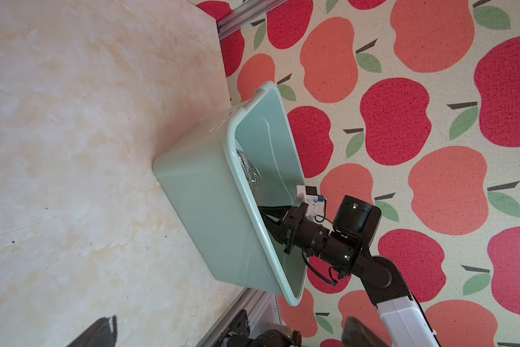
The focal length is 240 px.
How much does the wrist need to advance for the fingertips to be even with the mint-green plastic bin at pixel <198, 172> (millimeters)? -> 275 mm
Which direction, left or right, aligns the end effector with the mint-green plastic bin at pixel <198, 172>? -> left
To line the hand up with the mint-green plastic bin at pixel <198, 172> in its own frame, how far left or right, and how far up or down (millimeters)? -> 45 mm to the left, 48 mm down
